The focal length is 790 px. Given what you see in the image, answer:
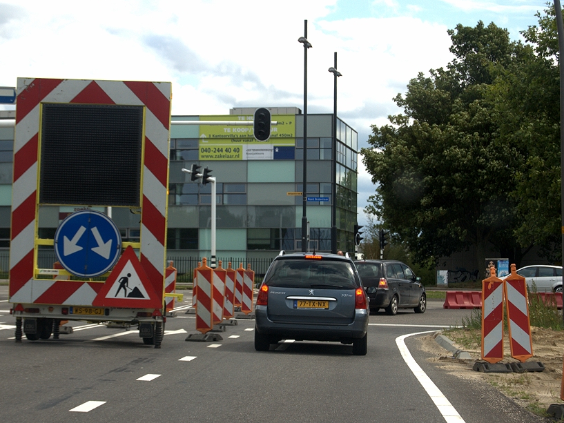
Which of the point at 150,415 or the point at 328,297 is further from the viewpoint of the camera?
the point at 328,297

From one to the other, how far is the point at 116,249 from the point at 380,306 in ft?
42.4

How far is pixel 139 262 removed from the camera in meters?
11.4

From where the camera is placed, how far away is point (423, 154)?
45.1m

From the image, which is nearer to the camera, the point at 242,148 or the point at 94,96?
the point at 94,96

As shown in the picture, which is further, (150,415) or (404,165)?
(404,165)

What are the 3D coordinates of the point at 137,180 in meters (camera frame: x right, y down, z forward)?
(-2.14, -0.46, 11.70)

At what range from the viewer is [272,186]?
167 ft

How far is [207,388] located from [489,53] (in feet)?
147

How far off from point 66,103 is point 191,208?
39958 mm

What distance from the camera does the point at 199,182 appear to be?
4837 centimetres

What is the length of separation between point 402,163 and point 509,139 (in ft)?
55.2

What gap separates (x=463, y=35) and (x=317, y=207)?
14.1 m

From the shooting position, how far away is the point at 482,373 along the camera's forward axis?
10508mm

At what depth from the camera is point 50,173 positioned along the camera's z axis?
11.7m

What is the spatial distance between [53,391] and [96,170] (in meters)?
4.86

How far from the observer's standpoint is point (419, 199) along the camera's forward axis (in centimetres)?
4493

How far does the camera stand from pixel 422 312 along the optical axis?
26.2 meters

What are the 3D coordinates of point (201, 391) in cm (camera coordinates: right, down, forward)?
(-80, 181, 790)

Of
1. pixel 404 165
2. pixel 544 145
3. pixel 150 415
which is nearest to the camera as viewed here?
pixel 150 415

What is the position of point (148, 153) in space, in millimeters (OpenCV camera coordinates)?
(-1992, -863, 11720)

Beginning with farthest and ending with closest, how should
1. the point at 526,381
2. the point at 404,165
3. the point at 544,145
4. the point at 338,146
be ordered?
the point at 338,146 > the point at 404,165 > the point at 544,145 > the point at 526,381

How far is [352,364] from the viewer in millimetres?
11021
